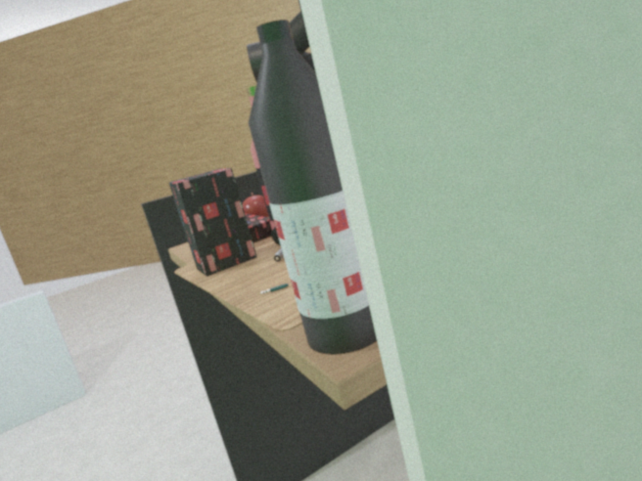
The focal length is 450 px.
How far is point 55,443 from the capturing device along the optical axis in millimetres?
2088

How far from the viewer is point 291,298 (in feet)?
1.968

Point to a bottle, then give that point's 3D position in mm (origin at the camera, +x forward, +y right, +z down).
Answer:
[307, 197], at (395, -12, -38)

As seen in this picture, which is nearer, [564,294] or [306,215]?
[564,294]

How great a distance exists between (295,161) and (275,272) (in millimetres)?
357

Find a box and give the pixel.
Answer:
(213,220)

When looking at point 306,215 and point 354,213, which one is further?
point 306,215

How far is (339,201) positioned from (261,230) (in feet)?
1.814

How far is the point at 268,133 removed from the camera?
386mm

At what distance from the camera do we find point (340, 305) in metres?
0.424

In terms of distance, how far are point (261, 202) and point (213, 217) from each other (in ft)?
1.064

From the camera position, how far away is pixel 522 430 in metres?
0.330

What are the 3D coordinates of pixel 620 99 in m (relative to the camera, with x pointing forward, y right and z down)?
(0.341, 0.237, -0.112)

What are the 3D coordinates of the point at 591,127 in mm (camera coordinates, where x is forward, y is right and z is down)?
(326, 204, -85)

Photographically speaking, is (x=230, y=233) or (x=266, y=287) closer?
(x=266, y=287)

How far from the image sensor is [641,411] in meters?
0.419

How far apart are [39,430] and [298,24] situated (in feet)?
7.352

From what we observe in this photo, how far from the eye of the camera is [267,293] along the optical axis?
0.638m

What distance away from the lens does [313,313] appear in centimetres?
43.5
